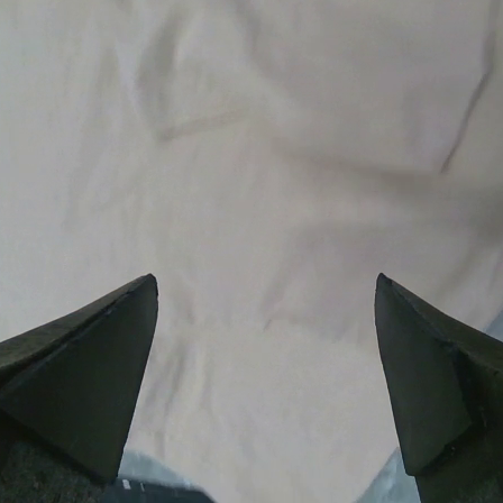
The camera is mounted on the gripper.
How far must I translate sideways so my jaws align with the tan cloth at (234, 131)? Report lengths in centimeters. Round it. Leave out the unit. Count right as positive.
-2

